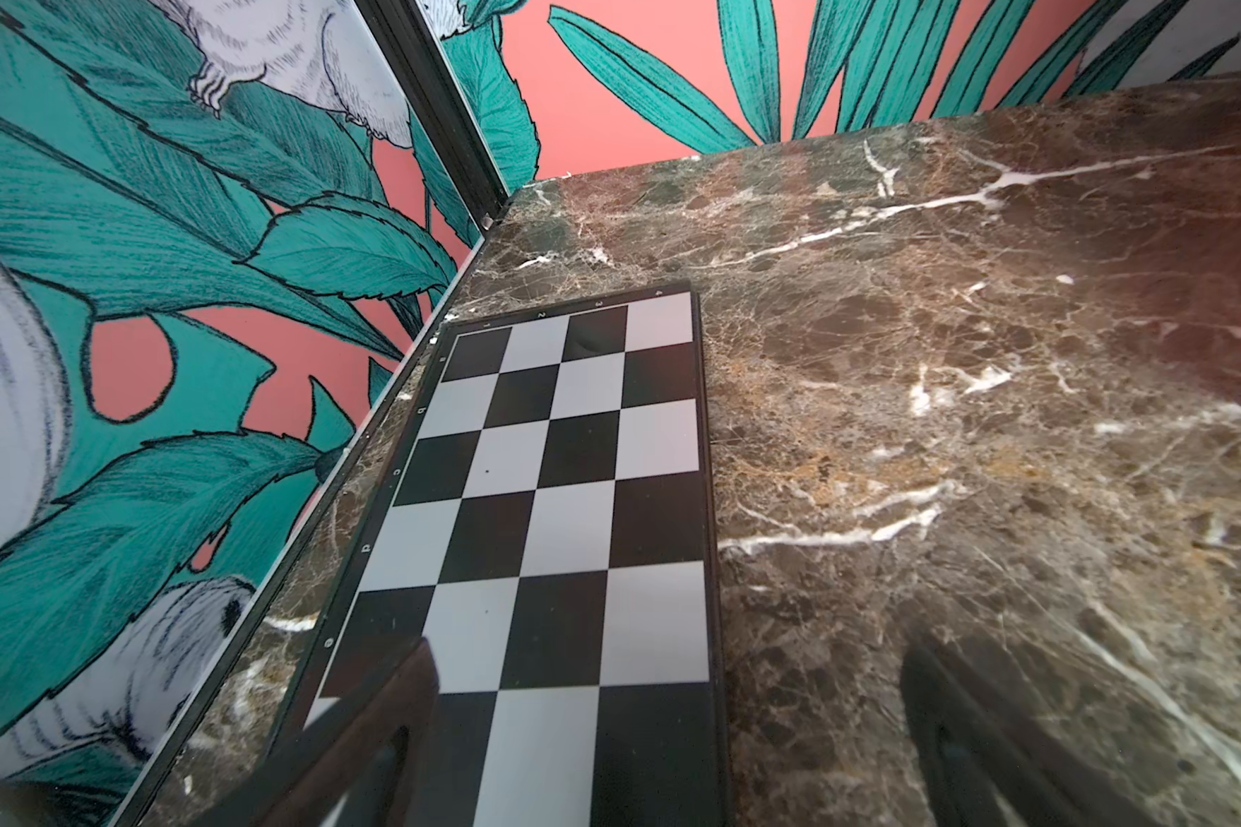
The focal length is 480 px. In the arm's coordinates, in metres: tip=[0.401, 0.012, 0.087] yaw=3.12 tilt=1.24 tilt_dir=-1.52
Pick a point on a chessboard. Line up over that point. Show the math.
Chessboard: at (534, 549)
Going straight down, the gripper lands at: (702, 714)
Gap right in the image: about -0.057 m
Gap up in the image: about 0.050 m
Image right, in the arm's axes = (cos(yaw), sin(yaw)) = (cos(3.12), sin(3.12)) = (-1.000, 0.022)
Image up, in the arm's axes = (-sin(yaw), cos(yaw)) = (-0.022, -1.000)
Move = gap right * image right + gap up * image up = -0.057 * (-1.000, 0.022) + 0.050 * (-0.022, -1.000) = (0.056, -0.051) m
Target = tip + move = (0.401, 0.012) + (0.056, -0.051) = (0.457, -0.039) m
Length of the move = sqrt(0.056^2 + (-0.051)^2) = 0.076 m
Lined up before the move (within 0.02 m)? 0.076 >= 0.02, so no
